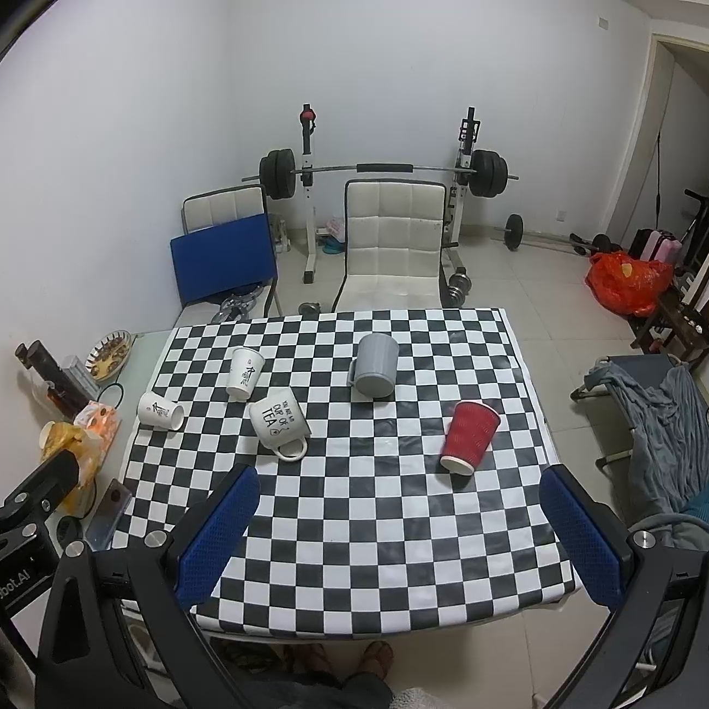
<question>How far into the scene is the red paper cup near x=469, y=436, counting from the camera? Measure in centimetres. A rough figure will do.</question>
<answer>55 centimetres</answer>
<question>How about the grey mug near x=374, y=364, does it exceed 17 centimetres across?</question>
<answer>nope</answer>
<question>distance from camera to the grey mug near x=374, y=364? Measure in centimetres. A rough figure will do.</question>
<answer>63 centimetres</answer>
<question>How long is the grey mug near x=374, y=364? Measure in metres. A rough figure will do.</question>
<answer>0.13 metres</answer>
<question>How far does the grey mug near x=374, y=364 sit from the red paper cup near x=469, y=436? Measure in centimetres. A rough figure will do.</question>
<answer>22 centimetres</answer>
